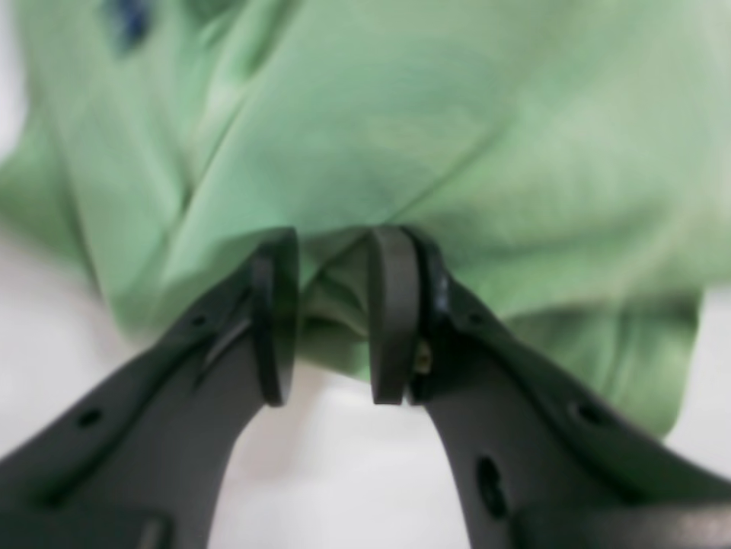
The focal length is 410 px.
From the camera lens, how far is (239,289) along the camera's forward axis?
8.9 centimetres

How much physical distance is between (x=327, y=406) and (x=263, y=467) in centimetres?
3.2

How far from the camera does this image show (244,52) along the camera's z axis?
4.34 inches

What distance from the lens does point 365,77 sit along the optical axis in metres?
0.112

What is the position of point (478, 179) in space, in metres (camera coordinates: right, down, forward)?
(0.031, -0.026, 0.117)

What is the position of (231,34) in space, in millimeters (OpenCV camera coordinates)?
(-36, -64, 110)

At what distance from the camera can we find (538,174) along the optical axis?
11.9cm

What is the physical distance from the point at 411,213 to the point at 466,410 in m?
0.056

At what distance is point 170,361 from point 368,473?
97mm

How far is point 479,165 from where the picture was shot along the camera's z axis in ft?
0.384

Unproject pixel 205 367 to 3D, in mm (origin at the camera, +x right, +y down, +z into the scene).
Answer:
(-29, 16, 72)

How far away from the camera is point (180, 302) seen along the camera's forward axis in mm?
116

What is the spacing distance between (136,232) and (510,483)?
109 mm

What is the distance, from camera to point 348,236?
11.7cm

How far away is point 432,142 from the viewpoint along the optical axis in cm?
11.5

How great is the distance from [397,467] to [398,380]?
0.210 feet

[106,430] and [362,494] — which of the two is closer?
[106,430]

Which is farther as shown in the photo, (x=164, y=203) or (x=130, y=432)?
(x=164, y=203)

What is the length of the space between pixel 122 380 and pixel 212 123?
76 mm

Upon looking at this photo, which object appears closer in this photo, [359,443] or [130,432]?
[130,432]

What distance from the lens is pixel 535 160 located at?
0.119m
